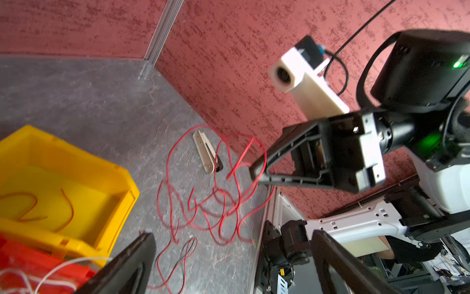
how far to the yellow bin @ (x=69, y=195) from the fingertips
A: 33.5 centimeters
B: 3.4 centimeters
C: 15.6 centimeters
D: 7.3 centimeters
A
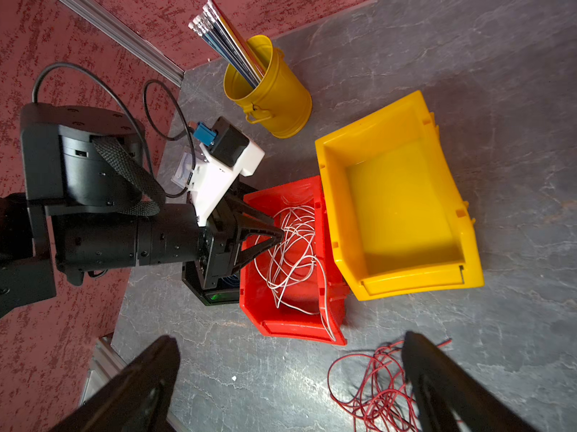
how far to the yellow plastic bin @ (x=402, y=237) from the fingertips
A: 35.9 centimeters
B: 78.1 centimeters
C: 24.3 centimeters
D: 52.9 centimeters
C
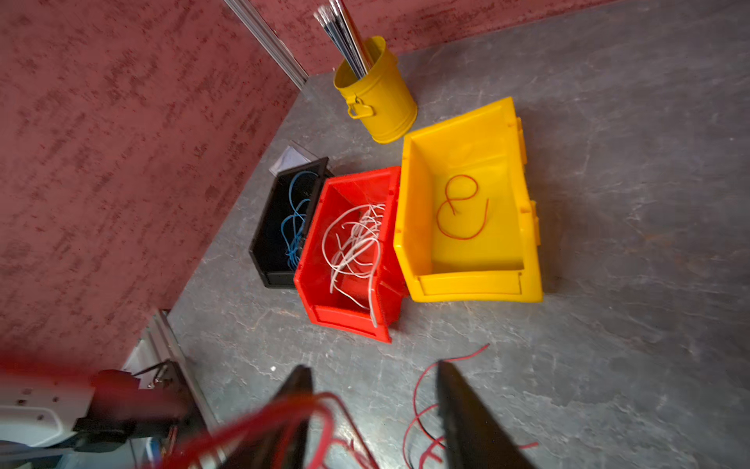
how far to the yellow plastic bin @ (x=433, y=163) from the fingertips
A: 54.8 centimeters
B: 29.6 centimeters
B
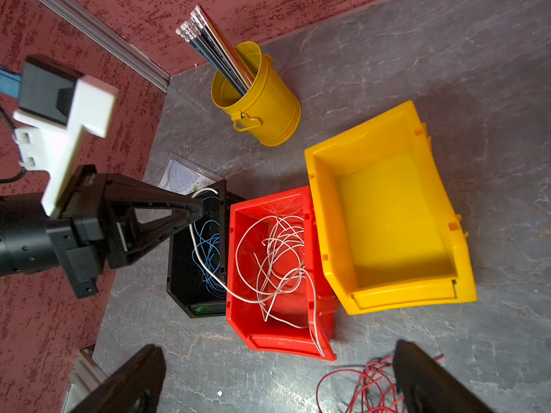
how far to the black bin @ (x=187, y=288) from the fingertips
A: 34.4 centimeters
B: 145.0 centimeters
C: 70.6 centimeters
D: 297.6 centimeters
A
